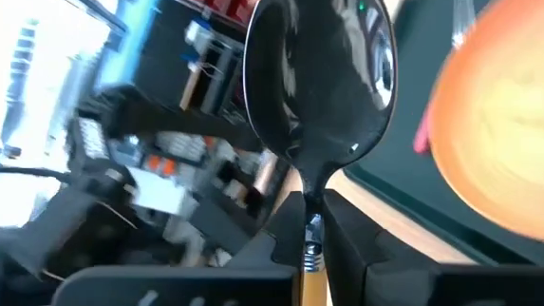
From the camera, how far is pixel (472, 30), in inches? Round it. ~13 inches
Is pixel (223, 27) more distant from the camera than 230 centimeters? yes
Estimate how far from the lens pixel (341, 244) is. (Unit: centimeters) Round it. ~7 centimeters
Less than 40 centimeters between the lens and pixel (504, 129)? yes
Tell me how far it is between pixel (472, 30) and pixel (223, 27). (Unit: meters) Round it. ~4.64 meters
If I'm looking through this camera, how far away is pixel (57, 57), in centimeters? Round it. ~387 centimeters
